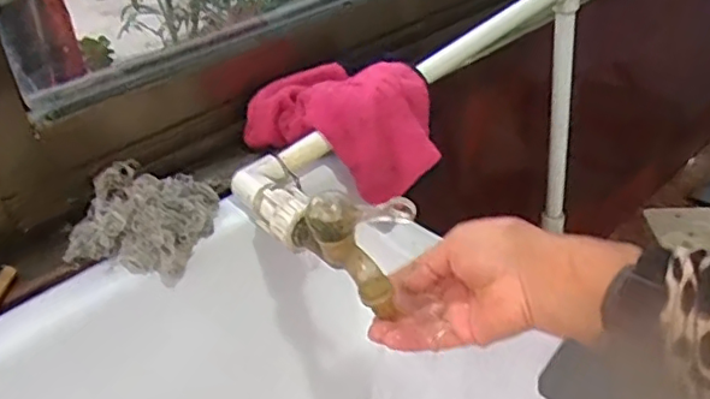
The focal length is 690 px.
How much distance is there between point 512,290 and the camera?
422 mm

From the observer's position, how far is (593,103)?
1.789m

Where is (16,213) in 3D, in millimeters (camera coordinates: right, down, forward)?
(-255, 10, 518)

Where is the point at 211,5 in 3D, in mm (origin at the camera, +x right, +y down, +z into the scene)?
(-425, -575, 2029)

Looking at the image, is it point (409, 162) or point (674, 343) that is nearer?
point (674, 343)

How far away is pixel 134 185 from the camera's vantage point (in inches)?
22.06

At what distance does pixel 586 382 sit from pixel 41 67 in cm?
260.7

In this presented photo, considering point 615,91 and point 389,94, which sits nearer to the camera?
point 389,94

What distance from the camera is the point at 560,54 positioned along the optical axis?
0.812 m

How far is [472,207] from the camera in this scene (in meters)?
1.212

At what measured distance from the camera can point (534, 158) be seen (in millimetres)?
1188

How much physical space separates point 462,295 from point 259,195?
0.172 metres

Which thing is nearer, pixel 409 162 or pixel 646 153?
pixel 409 162

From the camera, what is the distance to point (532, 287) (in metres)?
0.412

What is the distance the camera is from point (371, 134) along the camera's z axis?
0.579m

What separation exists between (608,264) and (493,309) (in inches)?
3.08

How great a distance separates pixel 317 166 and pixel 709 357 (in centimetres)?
35.6

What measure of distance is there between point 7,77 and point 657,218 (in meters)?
0.939

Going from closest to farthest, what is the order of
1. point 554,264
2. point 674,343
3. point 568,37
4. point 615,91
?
1. point 674,343
2. point 554,264
3. point 568,37
4. point 615,91

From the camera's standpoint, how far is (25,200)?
52.1cm

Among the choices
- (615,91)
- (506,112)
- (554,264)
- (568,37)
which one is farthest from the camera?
(615,91)

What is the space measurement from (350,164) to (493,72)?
1.956 feet

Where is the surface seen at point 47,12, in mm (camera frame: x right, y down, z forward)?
(-1159, -705, 2587)
